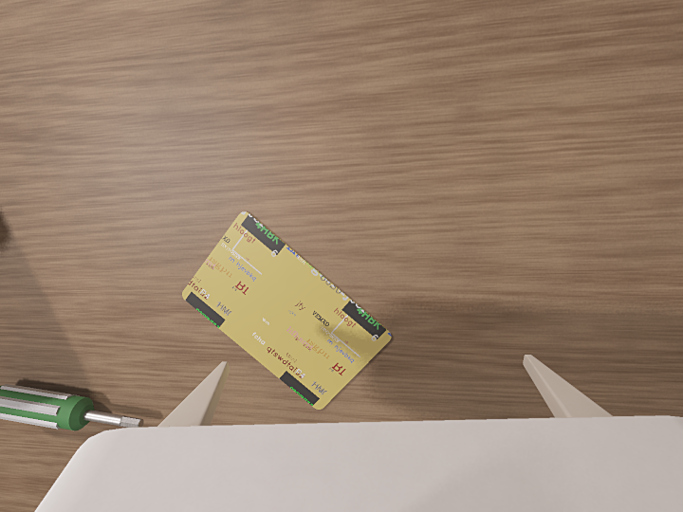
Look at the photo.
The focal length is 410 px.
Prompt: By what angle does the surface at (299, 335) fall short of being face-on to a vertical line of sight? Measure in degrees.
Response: 0 degrees

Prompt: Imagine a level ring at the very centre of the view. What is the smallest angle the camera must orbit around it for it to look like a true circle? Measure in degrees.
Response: 17 degrees

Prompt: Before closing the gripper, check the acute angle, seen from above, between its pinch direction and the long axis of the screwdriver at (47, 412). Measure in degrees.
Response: 5 degrees

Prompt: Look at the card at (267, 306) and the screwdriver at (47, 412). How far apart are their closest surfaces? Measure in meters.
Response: 0.06 m

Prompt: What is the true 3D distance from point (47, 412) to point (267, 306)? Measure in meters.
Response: 0.13 m

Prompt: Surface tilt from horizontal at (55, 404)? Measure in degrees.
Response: 67 degrees

